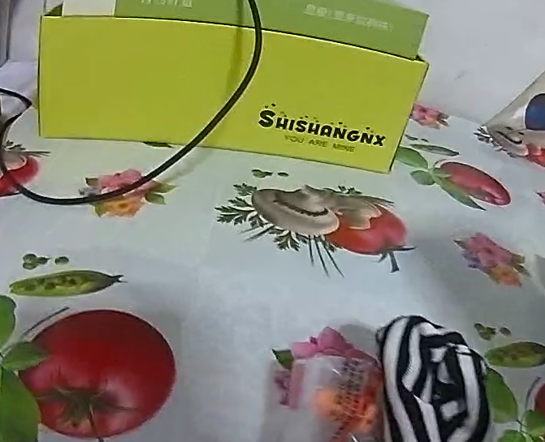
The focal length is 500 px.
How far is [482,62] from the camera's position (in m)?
0.478

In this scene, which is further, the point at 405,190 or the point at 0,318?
the point at 405,190

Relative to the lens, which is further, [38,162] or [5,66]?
[5,66]

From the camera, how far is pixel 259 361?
0.201 metres

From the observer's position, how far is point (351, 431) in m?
0.156

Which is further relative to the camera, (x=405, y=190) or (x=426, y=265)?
(x=405, y=190)

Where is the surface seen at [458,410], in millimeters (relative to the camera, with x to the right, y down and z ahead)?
(62, 61, 149)

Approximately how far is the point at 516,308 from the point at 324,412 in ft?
0.534

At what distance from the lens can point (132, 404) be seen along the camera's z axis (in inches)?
6.86

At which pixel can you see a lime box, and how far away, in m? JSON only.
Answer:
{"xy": [227, 74], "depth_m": 0.315}

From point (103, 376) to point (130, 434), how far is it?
0.028 m

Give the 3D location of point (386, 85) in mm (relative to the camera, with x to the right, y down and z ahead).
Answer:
(72, -94, 323)

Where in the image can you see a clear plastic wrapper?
[330, 396]

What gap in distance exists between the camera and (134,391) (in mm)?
179

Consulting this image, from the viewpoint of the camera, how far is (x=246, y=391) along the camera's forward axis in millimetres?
188

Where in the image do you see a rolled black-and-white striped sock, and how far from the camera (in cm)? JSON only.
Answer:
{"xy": [436, 414], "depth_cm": 14.9}

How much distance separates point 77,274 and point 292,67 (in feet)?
0.601

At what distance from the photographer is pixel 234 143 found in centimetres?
34.4

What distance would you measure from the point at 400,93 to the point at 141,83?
0.168 metres

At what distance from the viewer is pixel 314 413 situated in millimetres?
162
